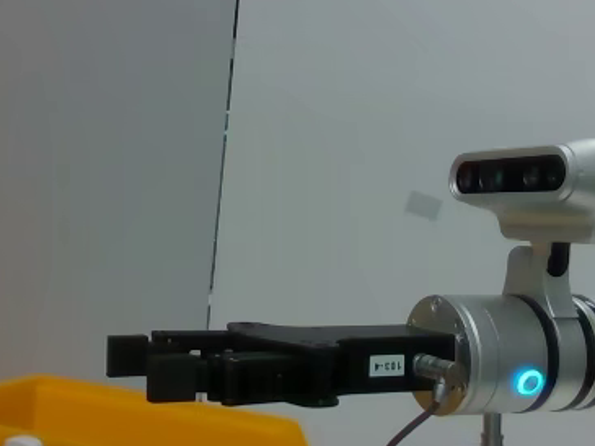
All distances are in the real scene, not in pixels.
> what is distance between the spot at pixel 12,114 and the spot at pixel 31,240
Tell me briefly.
I'd say 3.5 in.
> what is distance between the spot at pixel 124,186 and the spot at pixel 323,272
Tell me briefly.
I'd say 8.8 in.
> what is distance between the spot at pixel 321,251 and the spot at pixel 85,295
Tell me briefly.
I'd say 10.0 in.
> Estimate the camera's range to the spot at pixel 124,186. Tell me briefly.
The depth is 31.2 in.
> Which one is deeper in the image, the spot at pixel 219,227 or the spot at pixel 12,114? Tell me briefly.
I think the spot at pixel 219,227.
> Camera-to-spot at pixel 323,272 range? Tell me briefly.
Maybe 36.4 in.
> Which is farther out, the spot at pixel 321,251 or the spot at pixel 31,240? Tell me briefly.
Farther: the spot at pixel 321,251
